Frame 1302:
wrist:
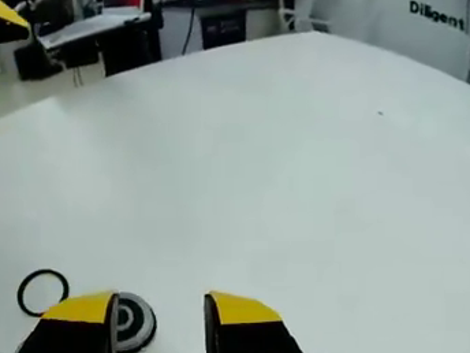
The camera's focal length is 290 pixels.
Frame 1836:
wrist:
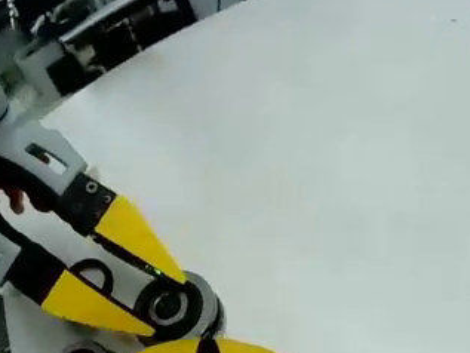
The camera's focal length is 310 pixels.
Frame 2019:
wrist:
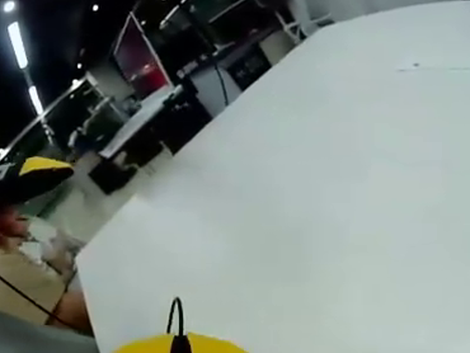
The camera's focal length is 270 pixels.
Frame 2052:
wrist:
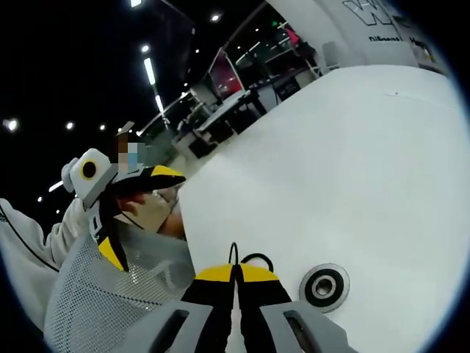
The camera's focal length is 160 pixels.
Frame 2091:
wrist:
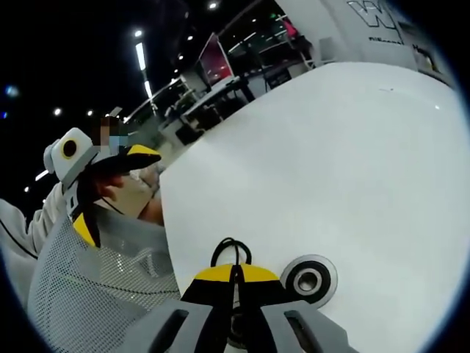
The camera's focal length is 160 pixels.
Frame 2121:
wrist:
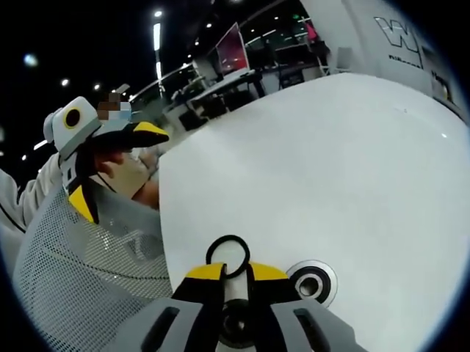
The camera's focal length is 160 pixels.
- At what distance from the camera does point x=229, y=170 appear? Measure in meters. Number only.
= 0.245
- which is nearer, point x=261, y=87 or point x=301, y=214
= point x=301, y=214
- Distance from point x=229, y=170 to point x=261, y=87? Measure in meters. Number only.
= 0.620
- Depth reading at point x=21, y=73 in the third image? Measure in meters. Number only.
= 2.654
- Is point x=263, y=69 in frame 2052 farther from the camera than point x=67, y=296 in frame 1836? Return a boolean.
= true
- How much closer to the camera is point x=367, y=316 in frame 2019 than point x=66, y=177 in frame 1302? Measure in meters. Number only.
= 0.144
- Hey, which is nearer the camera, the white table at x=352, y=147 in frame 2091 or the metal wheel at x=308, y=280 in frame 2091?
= metal wheel
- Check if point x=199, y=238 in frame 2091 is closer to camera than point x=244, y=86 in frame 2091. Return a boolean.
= true
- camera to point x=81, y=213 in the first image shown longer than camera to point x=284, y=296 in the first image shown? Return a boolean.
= true
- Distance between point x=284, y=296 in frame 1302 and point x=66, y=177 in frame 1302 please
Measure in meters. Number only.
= 0.259
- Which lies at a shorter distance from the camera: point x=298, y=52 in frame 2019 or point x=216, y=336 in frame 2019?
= point x=216, y=336 in frame 2019
